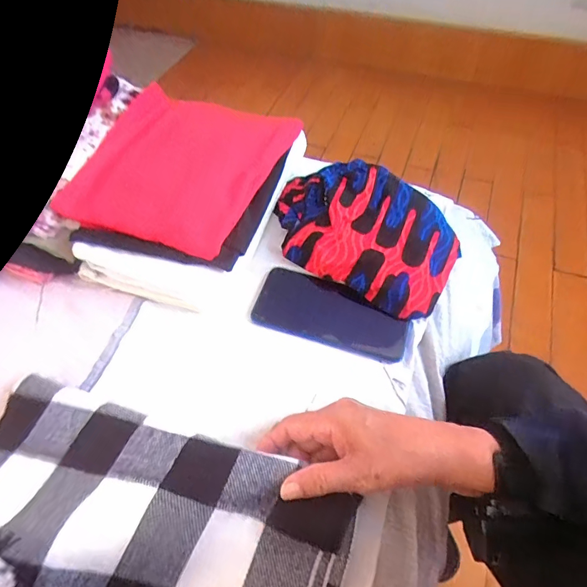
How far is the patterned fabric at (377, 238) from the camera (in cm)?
50.8
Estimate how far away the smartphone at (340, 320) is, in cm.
46.8
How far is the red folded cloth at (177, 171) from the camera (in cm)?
51.6
